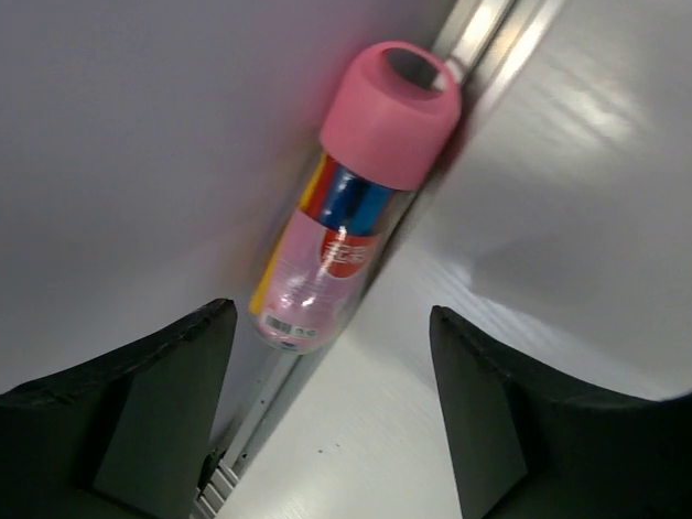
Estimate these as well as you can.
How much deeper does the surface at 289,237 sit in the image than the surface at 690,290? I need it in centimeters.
5.3 cm
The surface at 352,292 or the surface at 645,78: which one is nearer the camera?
The surface at 645,78
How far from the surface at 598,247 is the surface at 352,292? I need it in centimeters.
9.3 cm
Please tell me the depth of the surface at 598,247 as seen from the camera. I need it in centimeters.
13.3 cm
